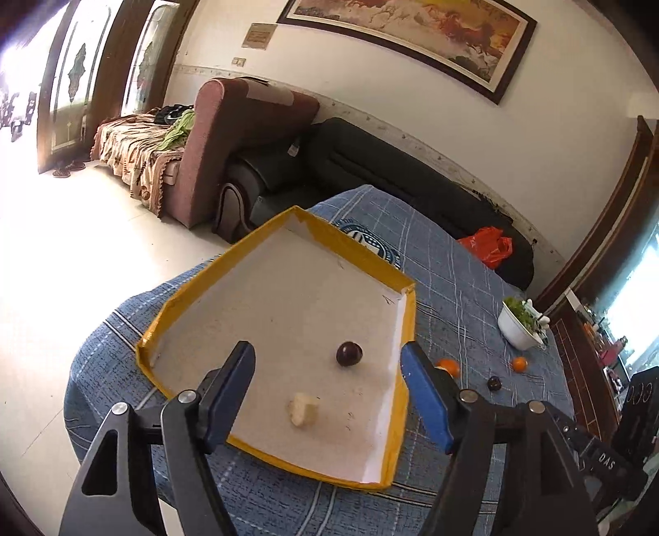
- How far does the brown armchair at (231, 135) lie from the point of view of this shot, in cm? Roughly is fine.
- 111 cm
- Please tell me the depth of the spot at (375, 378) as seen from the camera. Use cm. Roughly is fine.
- 27 cm
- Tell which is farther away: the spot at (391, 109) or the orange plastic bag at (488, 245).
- the spot at (391, 109)
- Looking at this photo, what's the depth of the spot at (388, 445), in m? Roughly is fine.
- 0.19 m
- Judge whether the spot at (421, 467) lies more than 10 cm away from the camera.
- yes
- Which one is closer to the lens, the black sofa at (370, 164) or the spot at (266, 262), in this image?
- the spot at (266, 262)
